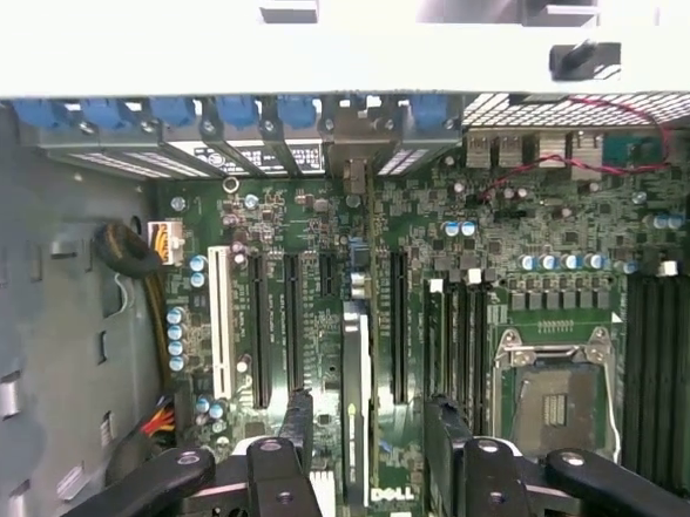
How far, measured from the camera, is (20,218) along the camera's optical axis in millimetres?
158

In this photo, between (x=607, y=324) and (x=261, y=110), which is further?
(x=607, y=324)

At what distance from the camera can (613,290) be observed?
27.6 cm

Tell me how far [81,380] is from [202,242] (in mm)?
100

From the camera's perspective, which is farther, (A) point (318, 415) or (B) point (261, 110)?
(A) point (318, 415)

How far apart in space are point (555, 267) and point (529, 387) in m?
0.074

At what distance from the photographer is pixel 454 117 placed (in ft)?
0.522

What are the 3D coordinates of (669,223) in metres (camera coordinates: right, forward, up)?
(0.194, 0.272, 0.021)

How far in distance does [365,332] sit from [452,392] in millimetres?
104

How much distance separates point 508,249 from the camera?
272mm

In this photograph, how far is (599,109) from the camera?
0.196 meters

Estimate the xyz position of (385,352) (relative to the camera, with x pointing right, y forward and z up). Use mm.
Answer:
(24, 273, -56)

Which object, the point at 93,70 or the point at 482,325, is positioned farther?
the point at 482,325

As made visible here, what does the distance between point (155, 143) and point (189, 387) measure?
0.159m

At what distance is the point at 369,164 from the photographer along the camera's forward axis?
0.212m

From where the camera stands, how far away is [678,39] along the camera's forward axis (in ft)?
0.387

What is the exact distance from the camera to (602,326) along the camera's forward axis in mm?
276

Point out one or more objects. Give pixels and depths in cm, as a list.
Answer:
- gpu (357, 413): 20.1 cm
- motherboard (467, 283): 25.8 cm
